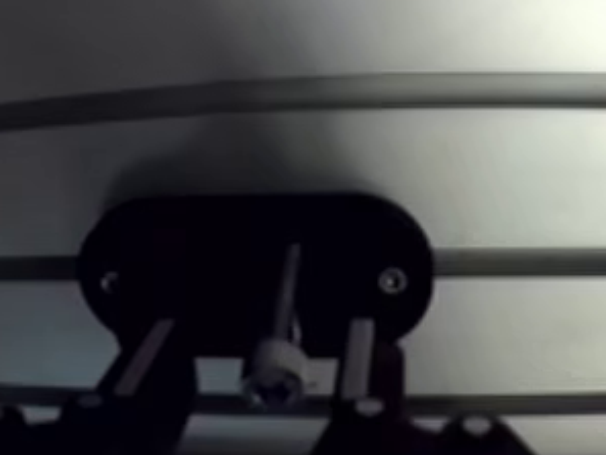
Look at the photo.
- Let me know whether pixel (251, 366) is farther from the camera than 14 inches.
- no
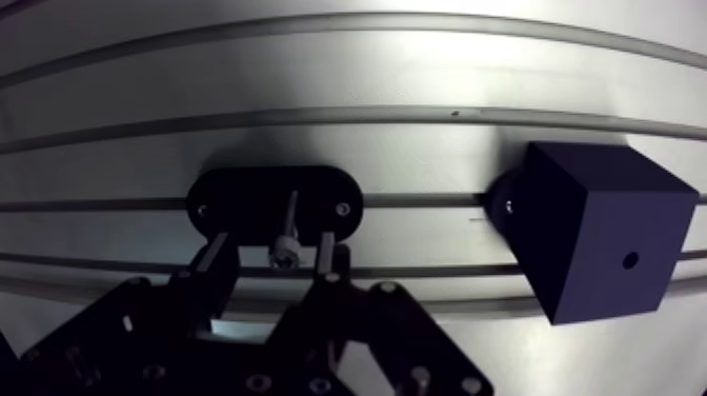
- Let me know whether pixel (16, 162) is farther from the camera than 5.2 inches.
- yes
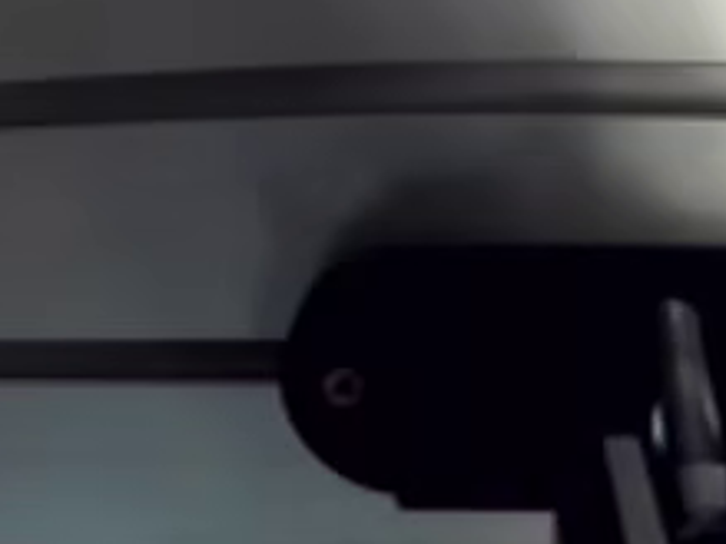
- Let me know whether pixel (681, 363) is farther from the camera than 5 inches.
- yes
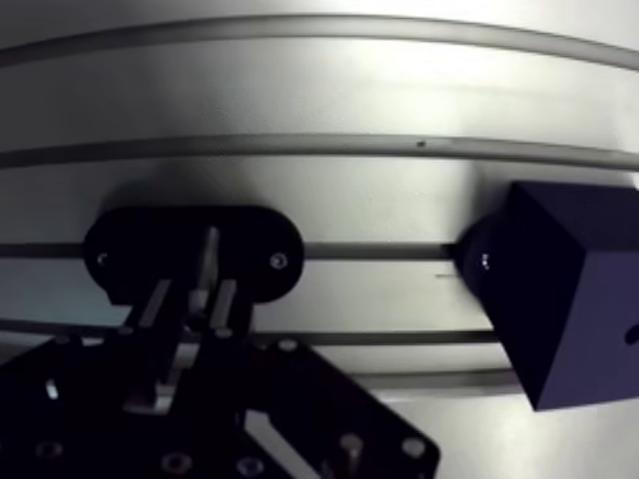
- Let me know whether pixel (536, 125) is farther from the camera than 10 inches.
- no
